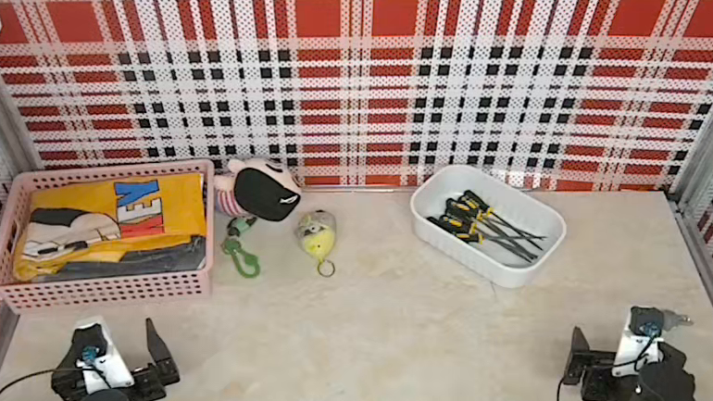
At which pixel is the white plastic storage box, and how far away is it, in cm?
(505, 232), 117.9 cm
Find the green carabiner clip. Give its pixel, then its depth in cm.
(249, 265), 113.6 cm
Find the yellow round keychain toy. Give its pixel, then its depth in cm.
(316, 229), 112.5 cm
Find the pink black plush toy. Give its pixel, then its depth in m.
(248, 188), 1.095 m
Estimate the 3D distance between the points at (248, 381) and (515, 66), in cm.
65.4
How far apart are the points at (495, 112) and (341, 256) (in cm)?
36.7
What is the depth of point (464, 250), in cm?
109.2
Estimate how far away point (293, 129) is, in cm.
119.4
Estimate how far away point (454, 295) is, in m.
1.105
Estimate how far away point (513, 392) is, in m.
0.989
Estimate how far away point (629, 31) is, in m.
1.039
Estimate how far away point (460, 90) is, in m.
1.137
